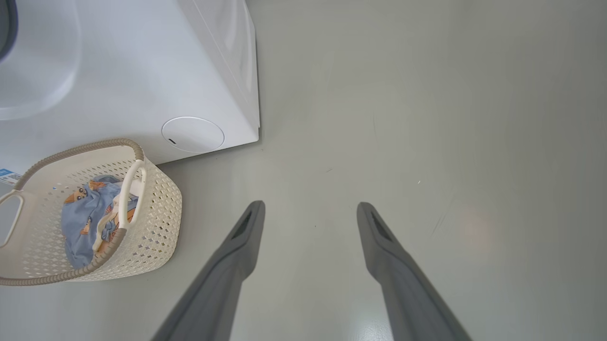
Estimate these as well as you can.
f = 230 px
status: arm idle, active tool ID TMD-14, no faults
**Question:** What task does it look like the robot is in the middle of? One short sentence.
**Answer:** It looks like a laundry task, probably moving clothes between the basket and the machine.

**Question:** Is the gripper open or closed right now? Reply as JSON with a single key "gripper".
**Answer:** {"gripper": "open"}

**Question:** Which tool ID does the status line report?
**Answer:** TMD-14

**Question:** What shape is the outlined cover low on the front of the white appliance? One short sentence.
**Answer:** It's round, looking like an oval from this angle.

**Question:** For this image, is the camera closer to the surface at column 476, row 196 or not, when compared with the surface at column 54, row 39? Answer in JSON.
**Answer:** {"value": false}

